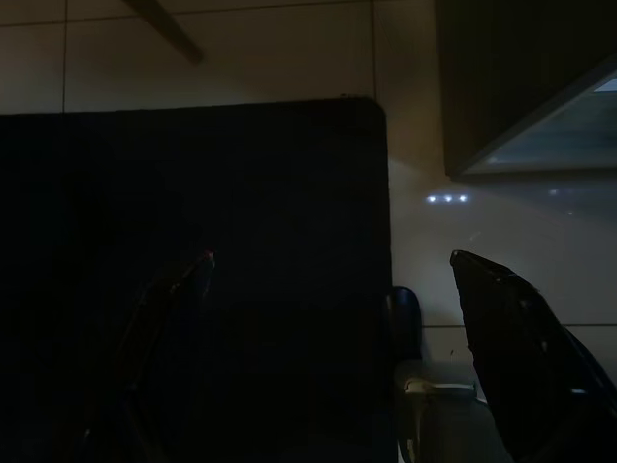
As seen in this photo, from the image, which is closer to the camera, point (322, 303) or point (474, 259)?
point (474, 259)

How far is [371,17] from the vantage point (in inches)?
26.39

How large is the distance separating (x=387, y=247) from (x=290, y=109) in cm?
27.6

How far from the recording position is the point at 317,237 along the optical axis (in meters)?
0.651

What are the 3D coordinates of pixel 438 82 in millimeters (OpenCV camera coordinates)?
(210, -240, 652)

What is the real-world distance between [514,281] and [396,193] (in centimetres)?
57.6

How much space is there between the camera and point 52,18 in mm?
734

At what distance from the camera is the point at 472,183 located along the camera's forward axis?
64.1cm

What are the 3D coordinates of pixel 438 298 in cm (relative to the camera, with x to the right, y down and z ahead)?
(20.1, 10.4, 63.0)

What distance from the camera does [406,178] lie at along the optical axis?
649 mm

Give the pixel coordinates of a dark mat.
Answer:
(189, 239)

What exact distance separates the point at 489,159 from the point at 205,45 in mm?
503

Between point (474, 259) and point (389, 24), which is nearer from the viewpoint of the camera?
point (474, 259)

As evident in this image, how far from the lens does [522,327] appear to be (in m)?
0.076

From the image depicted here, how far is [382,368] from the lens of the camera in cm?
62.5

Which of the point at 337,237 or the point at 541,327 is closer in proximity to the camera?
the point at 541,327

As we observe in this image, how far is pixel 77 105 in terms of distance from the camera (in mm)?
736

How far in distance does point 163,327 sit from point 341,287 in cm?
57.5
